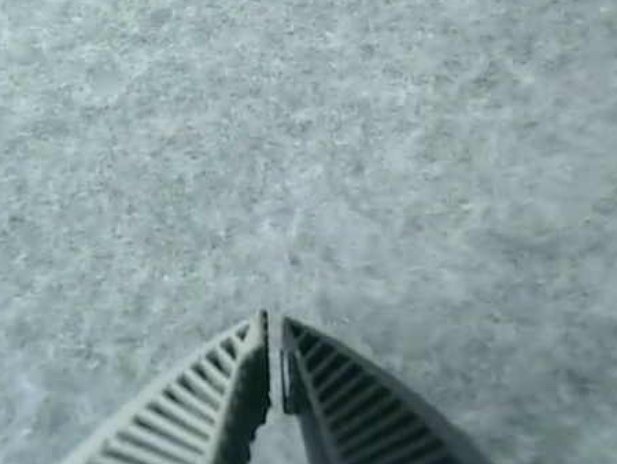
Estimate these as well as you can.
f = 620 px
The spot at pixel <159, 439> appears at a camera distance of 9.2 centimeters.
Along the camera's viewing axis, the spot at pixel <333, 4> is 24.0 centimeters out.
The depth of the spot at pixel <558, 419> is 16.5 centimeters.
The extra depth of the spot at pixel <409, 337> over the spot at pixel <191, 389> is 7.1 centimeters.
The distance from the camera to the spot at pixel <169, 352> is 18.0 centimeters.
